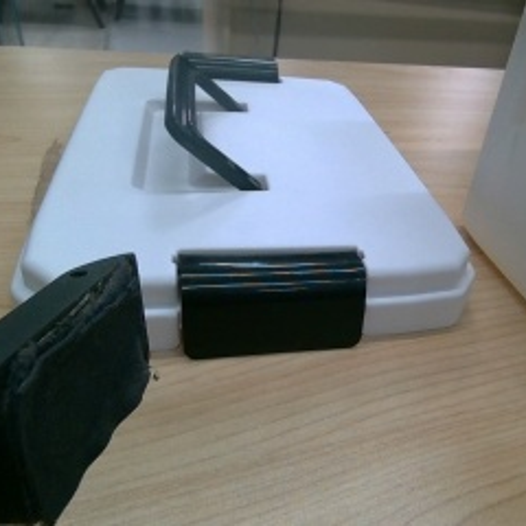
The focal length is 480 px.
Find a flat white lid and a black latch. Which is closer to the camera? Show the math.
Flat white lid: at (250, 187), depth ≈ 21.4 cm
Black latch: at (268, 303), depth ≈ 16.8 cm
Compare the depths: 16.8 < 21.4
Closer to the camera: black latch
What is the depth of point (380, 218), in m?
0.209
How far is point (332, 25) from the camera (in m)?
1.476
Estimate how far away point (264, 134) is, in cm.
26.3
